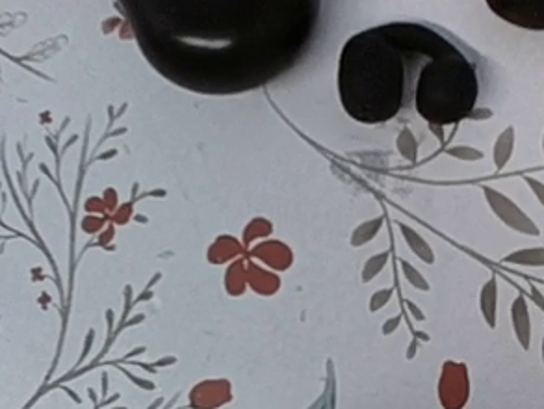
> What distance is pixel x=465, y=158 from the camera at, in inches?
That's 4.8 inches.
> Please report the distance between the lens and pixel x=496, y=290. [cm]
I'd say 11.5 centimetres.
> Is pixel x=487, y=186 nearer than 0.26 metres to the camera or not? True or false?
True
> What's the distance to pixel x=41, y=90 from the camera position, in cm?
Looks like 15.2 centimetres.
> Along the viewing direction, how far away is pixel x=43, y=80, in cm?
It's 15.3 centimetres away.
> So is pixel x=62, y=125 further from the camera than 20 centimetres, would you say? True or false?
False
